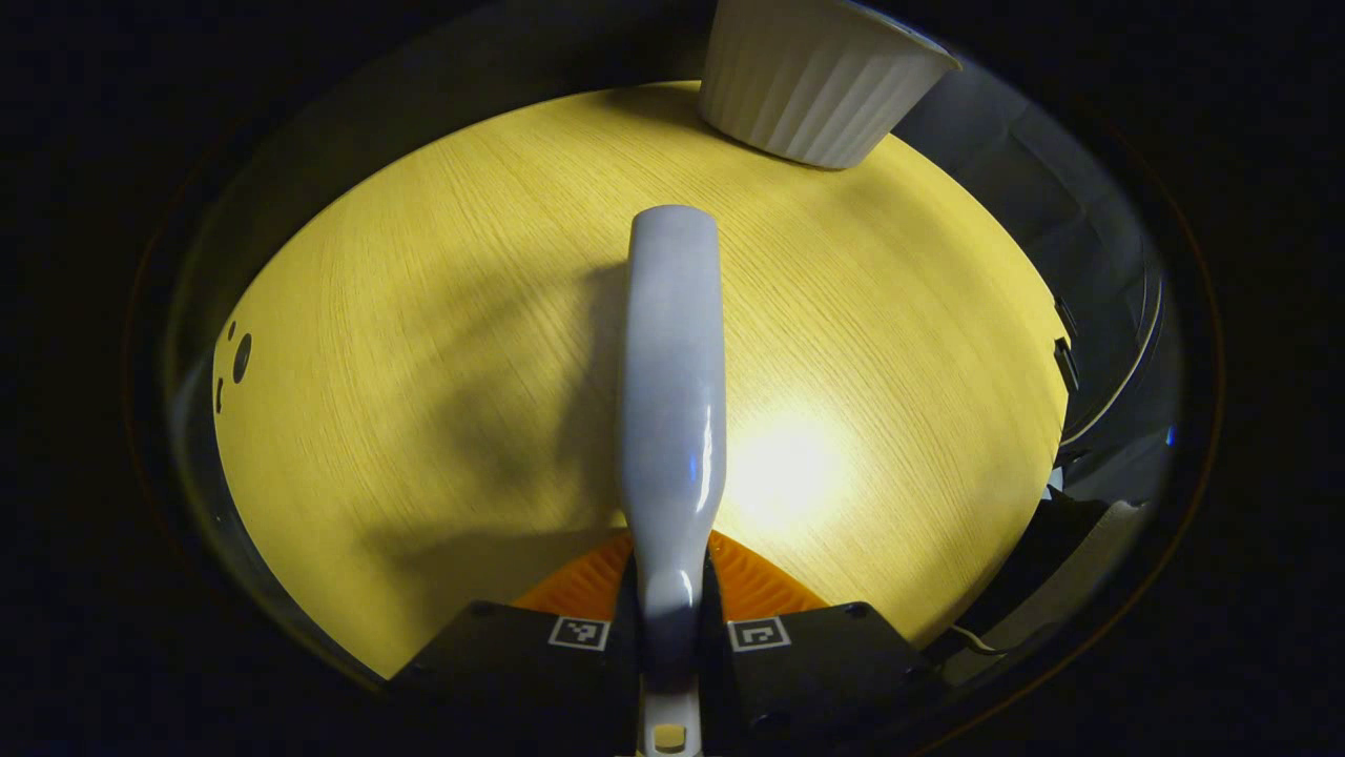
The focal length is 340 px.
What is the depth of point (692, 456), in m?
0.09
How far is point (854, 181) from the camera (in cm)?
23.0
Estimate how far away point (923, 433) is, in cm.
17.5
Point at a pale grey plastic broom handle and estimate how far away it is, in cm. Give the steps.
Location: (673, 389)
Opposite edges: (622, 481), (724, 481)
Apparent size = 724 - 622 = 102 px
True size ~ 3.1 cm
Distance = focal length * true size / apparent size = 340 * 3.1 / 102 = 10.3 cm
